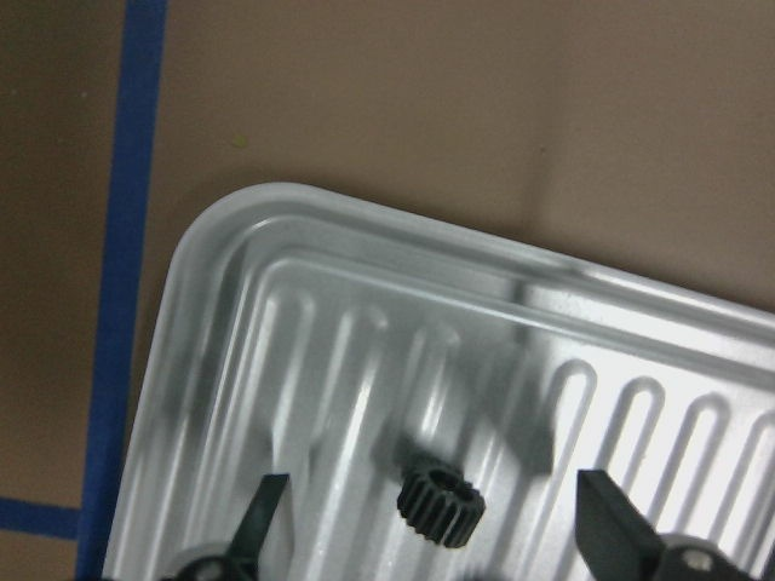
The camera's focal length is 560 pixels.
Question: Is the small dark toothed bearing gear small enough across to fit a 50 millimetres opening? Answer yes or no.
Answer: Yes

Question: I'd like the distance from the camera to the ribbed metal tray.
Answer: 151 millimetres

